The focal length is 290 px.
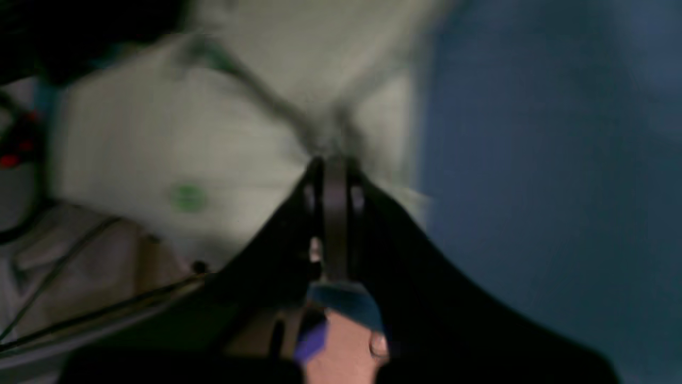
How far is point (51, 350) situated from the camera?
0.188 metres
